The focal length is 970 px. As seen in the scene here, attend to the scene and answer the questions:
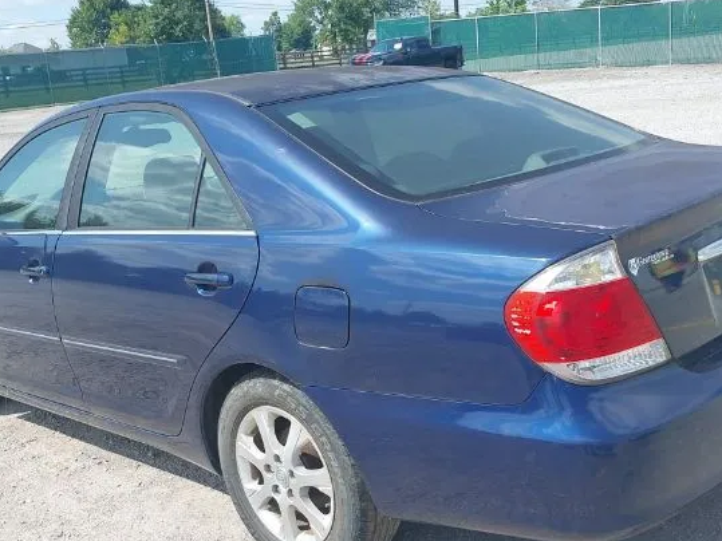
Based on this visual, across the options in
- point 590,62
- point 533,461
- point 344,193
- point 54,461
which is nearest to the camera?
point 533,461

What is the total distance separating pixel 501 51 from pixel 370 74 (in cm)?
3682

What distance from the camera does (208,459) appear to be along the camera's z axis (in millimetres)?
3552

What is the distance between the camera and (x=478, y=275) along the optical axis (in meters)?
2.62

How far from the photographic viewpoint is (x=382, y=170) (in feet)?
10.4

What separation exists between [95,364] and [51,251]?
53cm

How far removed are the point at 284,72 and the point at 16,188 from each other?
143cm

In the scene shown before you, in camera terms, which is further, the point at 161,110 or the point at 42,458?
the point at 42,458

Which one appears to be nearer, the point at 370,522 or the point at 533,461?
the point at 533,461

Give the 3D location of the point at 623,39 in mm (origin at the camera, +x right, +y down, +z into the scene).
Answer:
(9371, -8235, 35092)

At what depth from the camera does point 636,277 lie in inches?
101

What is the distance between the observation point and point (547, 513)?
2.60 m

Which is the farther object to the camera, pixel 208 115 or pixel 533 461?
pixel 208 115

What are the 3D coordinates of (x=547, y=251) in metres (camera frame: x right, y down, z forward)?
(0.49, -0.05, 2.54)

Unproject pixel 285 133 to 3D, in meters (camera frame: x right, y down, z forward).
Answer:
(-0.25, -0.46, 3.30)

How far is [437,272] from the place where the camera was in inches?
106

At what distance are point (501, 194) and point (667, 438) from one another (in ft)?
3.04

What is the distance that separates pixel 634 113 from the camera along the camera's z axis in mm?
17601

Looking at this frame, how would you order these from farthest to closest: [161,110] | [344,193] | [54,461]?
[54,461]
[161,110]
[344,193]

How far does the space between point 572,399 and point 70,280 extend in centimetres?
224

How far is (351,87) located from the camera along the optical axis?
381 cm

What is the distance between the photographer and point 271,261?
3089 mm

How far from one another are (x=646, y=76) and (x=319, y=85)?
87.9 ft
